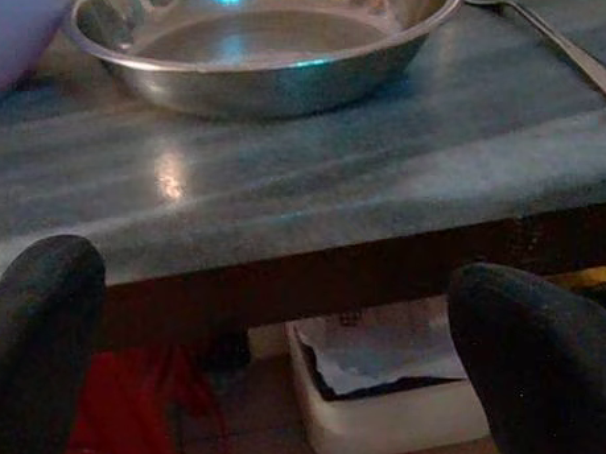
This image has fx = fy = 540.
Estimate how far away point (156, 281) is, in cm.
15.5
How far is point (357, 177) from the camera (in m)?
0.164
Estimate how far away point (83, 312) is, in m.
0.087
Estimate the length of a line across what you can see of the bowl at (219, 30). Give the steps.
True size ~ 13.5 cm
Opposite edges: (65, 30), (433, 30)
Size in the image = 433 - 65 = 368 px
